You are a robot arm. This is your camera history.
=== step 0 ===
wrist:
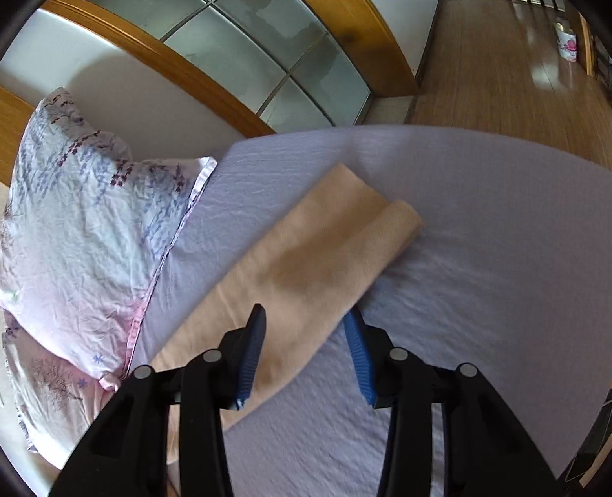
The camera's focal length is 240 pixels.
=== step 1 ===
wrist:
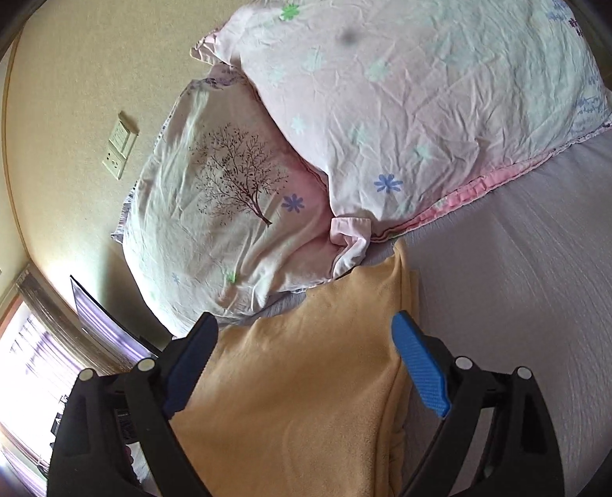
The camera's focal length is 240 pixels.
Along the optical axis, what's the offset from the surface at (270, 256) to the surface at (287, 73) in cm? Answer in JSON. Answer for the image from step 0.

{"value_cm": 59.0}

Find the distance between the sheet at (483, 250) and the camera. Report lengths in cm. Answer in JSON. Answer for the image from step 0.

{"value_cm": 10.1}

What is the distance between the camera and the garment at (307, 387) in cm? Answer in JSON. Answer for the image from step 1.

{"value_cm": 17.7}

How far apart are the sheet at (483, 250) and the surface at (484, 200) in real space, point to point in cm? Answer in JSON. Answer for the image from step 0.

{"value_cm": 3.1}

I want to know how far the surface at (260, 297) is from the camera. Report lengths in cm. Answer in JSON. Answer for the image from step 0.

{"value_cm": 16.6}

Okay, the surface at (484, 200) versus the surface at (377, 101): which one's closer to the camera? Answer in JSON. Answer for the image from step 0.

{"value": "surface at (484, 200)"}

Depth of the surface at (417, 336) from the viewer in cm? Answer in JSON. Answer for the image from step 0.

{"value_cm": 10.7}

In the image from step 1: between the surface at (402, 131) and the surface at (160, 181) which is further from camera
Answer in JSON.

{"value": "surface at (160, 181)"}

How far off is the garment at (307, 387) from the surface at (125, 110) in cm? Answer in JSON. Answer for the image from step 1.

{"value_cm": 55.7}

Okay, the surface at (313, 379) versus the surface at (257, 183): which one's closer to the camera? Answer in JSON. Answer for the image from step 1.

{"value": "surface at (313, 379)"}

